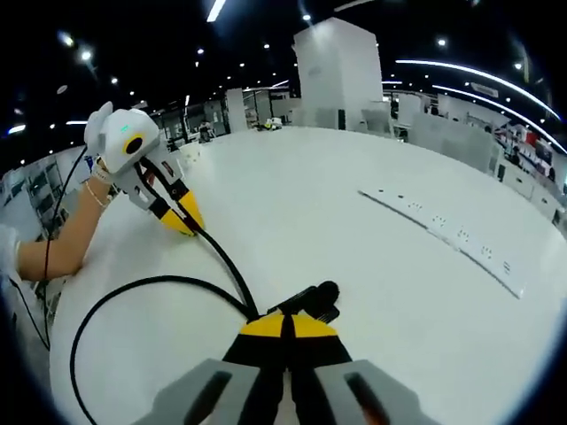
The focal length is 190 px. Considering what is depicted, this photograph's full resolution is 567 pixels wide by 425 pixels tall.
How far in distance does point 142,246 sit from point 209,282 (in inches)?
6.01

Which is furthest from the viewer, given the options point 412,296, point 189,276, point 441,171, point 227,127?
point 227,127

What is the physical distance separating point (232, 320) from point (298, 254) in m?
0.087

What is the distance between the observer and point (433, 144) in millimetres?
609

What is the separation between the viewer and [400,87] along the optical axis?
12.321 ft

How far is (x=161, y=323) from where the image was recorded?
4.69 inches

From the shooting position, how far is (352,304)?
12.7 cm

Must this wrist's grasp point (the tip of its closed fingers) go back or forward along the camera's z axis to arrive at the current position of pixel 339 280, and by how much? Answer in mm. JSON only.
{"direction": "forward", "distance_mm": 20}

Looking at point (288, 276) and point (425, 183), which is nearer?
point (288, 276)

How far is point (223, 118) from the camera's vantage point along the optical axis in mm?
5395

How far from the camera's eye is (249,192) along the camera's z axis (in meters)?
0.314

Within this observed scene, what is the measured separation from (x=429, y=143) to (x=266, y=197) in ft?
2.844

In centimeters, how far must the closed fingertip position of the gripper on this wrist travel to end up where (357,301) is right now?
4.4

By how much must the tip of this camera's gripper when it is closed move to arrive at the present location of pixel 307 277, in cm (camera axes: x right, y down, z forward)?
(0.8, -1.1, 2.7)

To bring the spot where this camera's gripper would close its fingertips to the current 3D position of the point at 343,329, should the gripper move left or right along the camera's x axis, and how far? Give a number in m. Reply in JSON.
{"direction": "right", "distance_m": 0.029}

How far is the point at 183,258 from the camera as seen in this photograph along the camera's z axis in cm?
18.9

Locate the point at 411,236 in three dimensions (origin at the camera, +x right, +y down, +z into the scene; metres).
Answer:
(0.143, 0.012, 0.178)

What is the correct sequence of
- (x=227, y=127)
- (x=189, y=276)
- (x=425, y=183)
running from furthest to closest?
(x=227, y=127) → (x=425, y=183) → (x=189, y=276)

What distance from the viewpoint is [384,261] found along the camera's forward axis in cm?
15.7

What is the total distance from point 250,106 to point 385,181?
675.6 cm

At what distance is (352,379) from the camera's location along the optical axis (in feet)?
0.147

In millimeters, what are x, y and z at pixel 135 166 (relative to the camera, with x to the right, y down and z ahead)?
(-187, -75, 169)

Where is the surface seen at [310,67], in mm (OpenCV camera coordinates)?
(409, -2606, 2226)

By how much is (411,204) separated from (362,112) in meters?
2.415

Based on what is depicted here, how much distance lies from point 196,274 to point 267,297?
80mm

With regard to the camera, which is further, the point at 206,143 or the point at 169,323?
the point at 206,143
